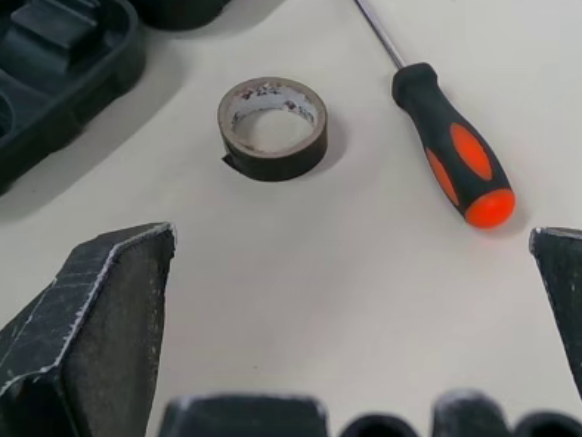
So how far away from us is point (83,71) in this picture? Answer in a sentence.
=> From the viewpoint of this photo, point (83,71) is 30.1 centimetres away.
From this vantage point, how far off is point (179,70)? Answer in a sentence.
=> Seen from the camera, point (179,70) lies at a depth of 30.3 centimetres.
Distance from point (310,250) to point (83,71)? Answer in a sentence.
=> The vector from point (83,71) to point (310,250) has a length of 15.5 centimetres.
